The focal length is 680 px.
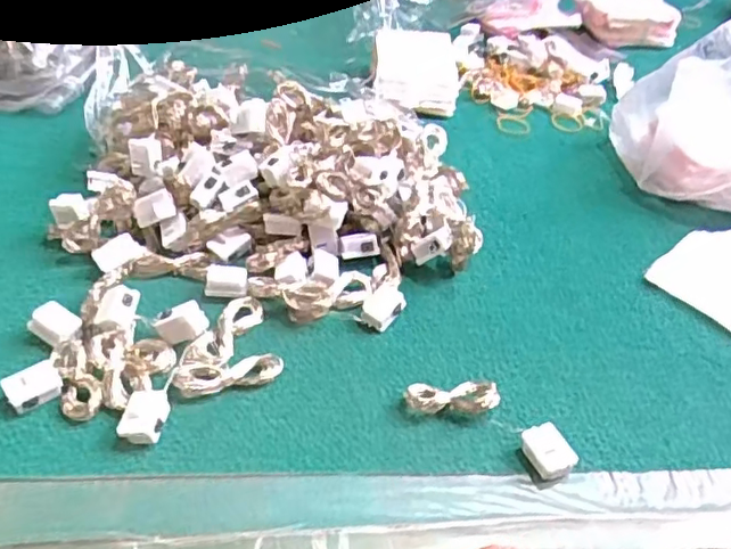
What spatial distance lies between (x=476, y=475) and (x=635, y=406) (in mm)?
120

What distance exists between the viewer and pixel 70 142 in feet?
1.902

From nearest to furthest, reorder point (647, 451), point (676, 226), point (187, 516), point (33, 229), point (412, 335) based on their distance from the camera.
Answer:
point (187, 516), point (647, 451), point (412, 335), point (33, 229), point (676, 226)

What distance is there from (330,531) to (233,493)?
54mm

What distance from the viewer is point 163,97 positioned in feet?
1.694

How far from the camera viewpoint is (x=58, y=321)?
41.1 cm

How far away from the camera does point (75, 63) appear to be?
2.033ft

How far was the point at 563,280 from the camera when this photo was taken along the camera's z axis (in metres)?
0.503

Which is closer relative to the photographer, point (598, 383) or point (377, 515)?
point (377, 515)

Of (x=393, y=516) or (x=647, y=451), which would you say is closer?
(x=393, y=516)

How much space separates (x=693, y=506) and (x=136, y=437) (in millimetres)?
303

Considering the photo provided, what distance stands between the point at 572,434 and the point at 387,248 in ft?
0.595

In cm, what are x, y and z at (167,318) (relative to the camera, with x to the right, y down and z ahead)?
(-11.8, 2.6, 41.0)

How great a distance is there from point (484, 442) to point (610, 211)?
0.277m

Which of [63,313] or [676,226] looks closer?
[63,313]

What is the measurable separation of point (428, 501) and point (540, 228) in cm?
26.9

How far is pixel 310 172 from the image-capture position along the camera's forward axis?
1.551 feet

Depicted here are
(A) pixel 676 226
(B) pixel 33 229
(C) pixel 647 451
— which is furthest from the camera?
(A) pixel 676 226

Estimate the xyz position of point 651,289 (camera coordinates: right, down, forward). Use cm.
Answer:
(21.0, 1.1, 50.1)

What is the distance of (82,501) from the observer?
1.125 feet

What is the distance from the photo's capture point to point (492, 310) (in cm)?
47.4

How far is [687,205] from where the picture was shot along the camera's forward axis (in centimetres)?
59.3

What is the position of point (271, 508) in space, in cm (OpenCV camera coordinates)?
(-4.8, 11.9, 34.9)
